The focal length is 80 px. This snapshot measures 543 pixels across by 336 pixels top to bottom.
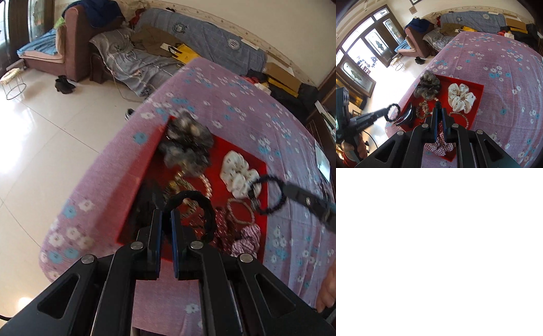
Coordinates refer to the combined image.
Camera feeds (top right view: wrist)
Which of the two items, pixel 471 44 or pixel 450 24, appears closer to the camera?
pixel 471 44

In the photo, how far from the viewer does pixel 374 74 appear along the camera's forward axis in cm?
295.4

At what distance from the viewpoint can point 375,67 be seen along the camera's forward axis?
3.078 metres

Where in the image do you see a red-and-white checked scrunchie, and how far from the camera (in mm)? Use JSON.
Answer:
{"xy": [441, 146], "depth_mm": 161}

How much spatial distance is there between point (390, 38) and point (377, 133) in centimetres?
341.0

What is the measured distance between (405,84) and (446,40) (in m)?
1.261

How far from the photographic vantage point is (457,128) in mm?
70

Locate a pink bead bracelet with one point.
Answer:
[460, 116]

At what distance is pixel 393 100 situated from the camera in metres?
1.574

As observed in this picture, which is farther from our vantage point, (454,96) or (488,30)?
(488,30)

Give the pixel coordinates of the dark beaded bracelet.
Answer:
(438,104)

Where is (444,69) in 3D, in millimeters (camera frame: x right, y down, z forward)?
(30, -88, 352)

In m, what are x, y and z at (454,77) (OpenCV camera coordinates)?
(0.064, -0.049, 0.312)

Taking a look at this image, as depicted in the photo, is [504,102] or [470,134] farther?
[504,102]

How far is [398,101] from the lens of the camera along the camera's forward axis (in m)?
1.495

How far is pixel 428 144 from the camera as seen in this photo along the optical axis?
154 mm

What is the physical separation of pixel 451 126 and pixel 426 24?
6.270 ft

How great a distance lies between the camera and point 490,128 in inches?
6.75

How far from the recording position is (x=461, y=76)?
0.301m

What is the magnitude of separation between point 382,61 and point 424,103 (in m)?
3.427
